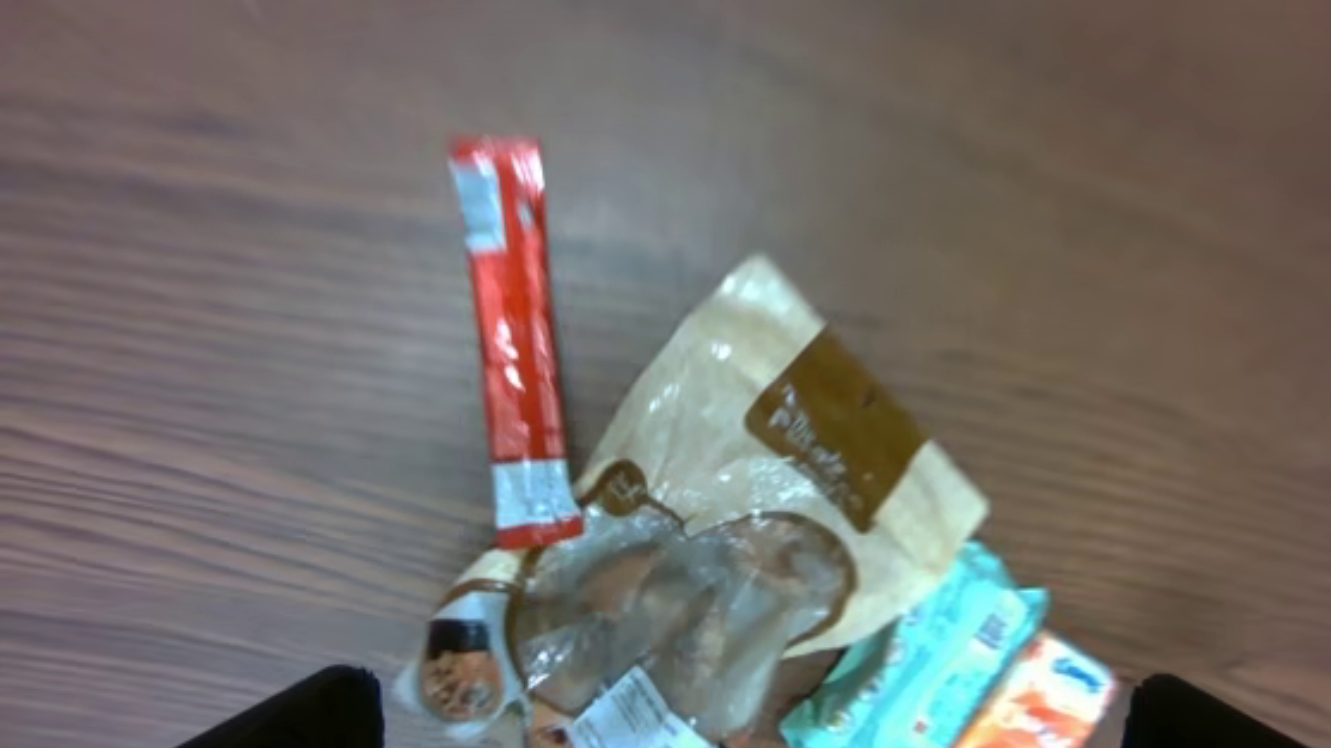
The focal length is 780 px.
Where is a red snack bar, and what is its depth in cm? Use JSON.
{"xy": [495, 163], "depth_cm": 29.9}
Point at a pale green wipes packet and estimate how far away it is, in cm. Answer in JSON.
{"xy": [873, 730], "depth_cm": 33.4}
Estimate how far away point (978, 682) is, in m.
0.350
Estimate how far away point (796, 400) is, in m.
0.322
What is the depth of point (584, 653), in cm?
30.5
